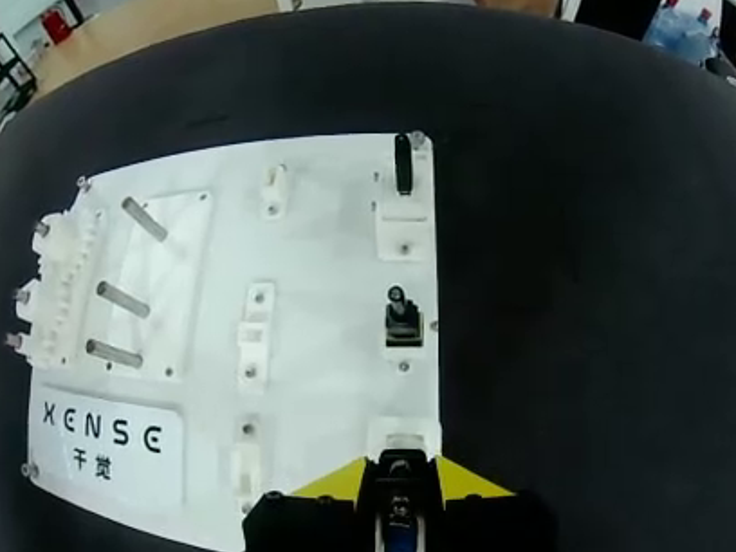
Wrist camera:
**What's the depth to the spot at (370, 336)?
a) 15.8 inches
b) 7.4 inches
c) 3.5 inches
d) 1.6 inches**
b

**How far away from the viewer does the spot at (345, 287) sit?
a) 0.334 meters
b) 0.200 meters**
b

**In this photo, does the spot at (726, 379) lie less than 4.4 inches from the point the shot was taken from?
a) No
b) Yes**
a

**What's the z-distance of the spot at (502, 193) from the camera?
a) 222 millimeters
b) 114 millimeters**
a

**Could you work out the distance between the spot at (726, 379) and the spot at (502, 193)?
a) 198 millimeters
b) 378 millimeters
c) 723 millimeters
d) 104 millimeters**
a

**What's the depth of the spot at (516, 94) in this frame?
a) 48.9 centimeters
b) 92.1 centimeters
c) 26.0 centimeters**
c

